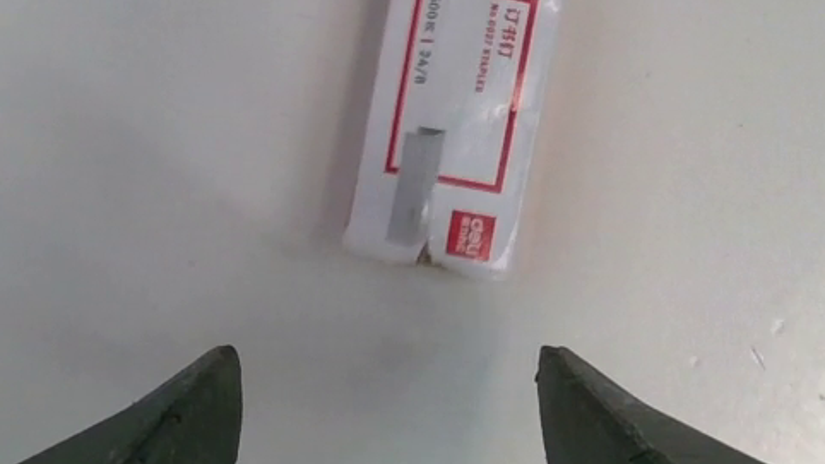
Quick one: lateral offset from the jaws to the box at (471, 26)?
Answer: 0.018 m right.
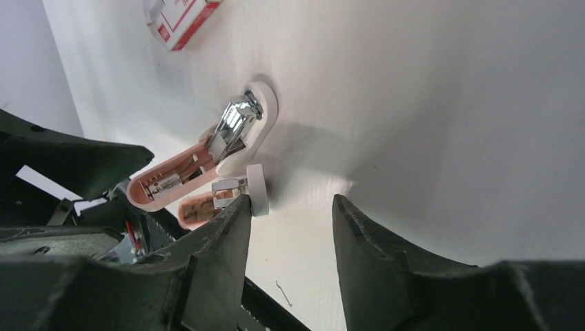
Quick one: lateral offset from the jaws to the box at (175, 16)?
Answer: 0.075 m left.
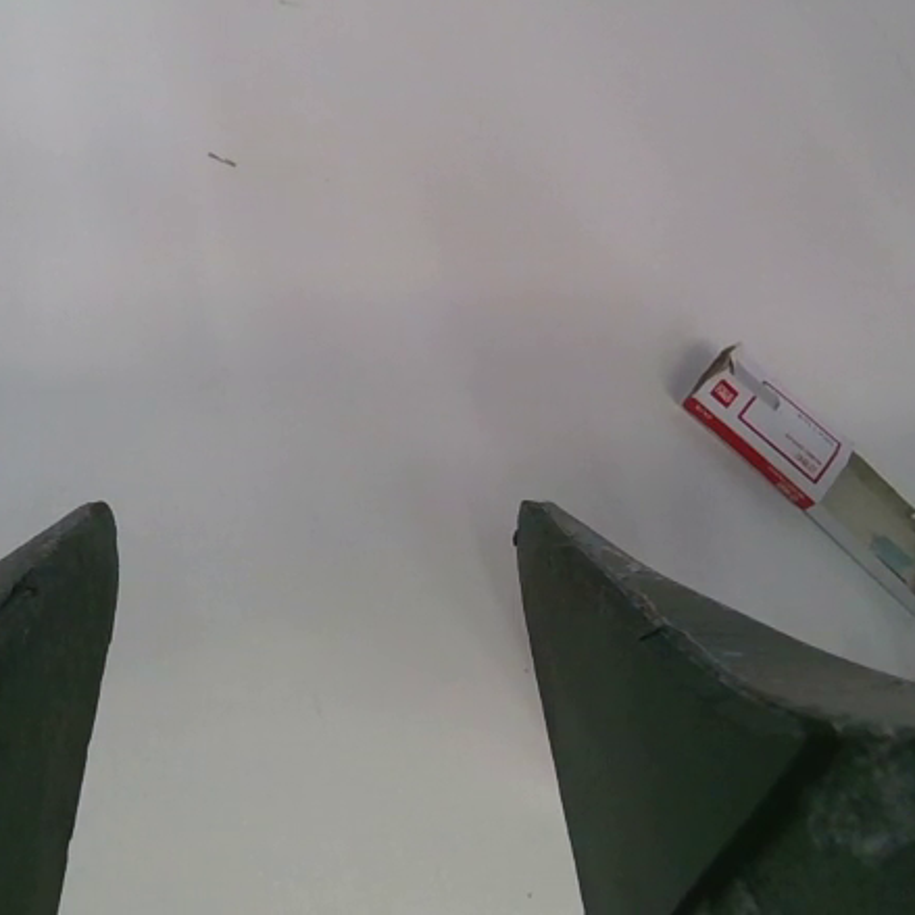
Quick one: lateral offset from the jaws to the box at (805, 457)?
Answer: 0.202 m right.
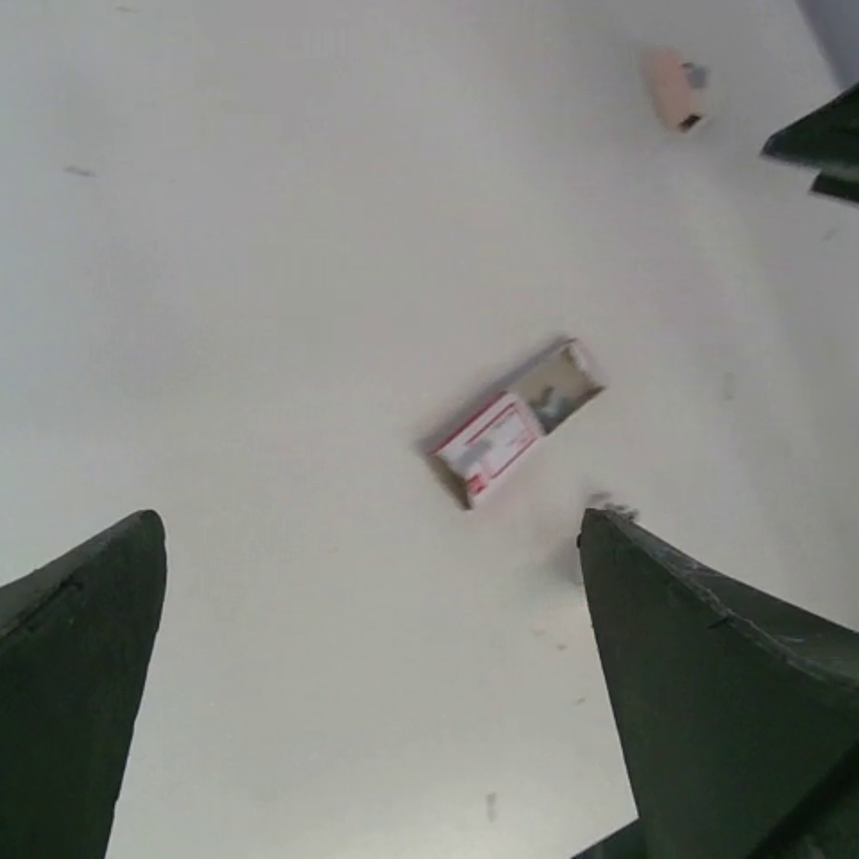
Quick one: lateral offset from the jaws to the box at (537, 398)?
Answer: 0.097 m right.
